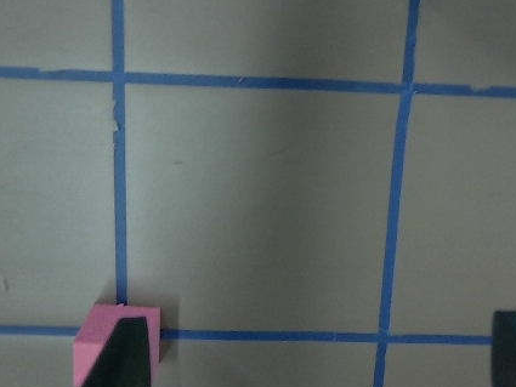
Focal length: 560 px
distance, fingertips to the pink block at (103, 317): 15.0 inches
